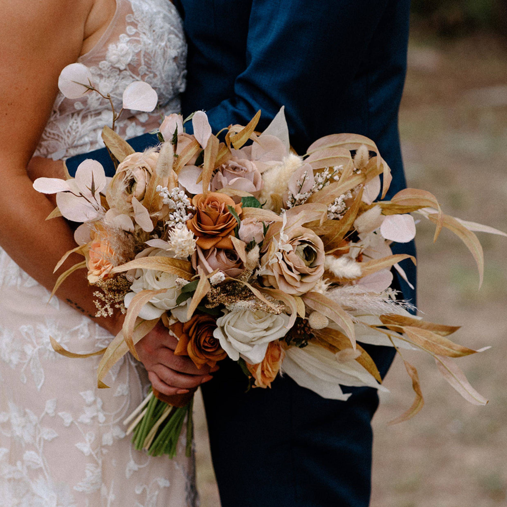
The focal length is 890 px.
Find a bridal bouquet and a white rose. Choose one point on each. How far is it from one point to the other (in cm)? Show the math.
Bridal bouquet: pixel (254, 259), depth ~ 93.8 cm
White rose: pixel (249, 333), depth ~ 96.3 cm
Gap in the image plane ~ 8.0 cm
Depth gap = 96.3 - 93.8 = 2.5 cm
Distance = sqrt(gap in the image plane**2 + depth gap**2) = sqrt(8.0**2 + 2.5**2) = 8.4 cm
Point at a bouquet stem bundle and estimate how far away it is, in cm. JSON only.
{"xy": [161, 427], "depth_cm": 118.7}
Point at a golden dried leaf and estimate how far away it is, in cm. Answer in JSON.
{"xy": [158, 265], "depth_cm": 92.7}
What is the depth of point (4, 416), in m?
1.210
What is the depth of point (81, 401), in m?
1.128
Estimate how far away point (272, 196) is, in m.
1.003
